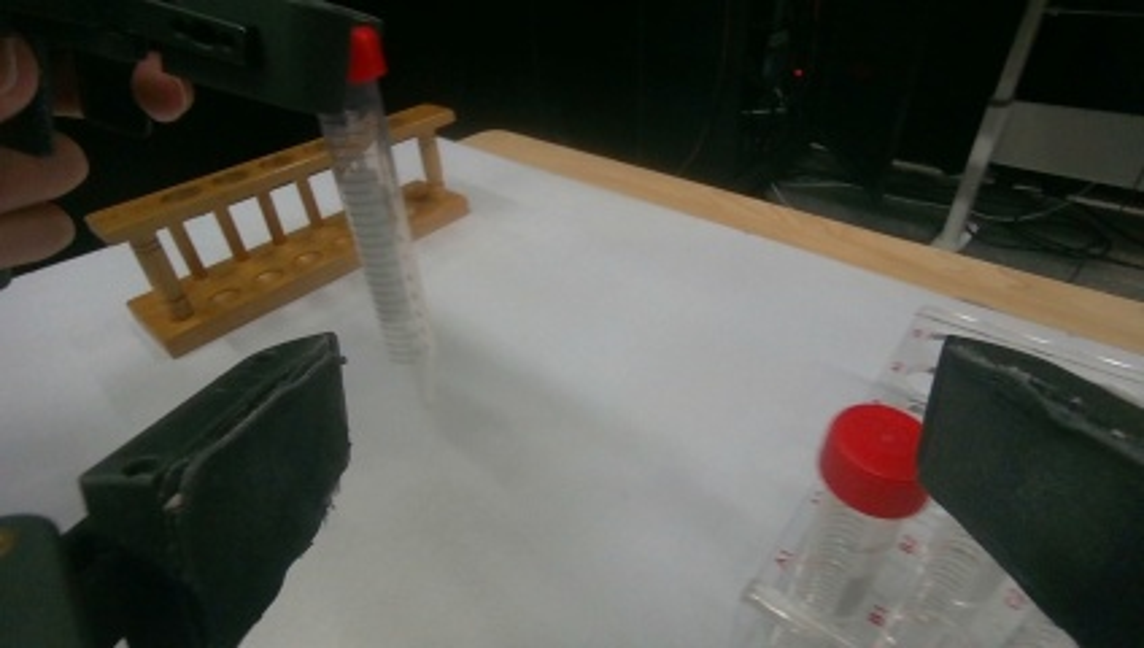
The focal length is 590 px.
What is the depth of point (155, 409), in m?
0.317
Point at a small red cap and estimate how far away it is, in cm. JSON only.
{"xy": [867, 460], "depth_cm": 10.9}
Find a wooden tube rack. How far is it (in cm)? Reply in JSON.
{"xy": [201, 303], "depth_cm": 37.3}
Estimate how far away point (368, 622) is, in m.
0.218
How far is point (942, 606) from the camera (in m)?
0.141
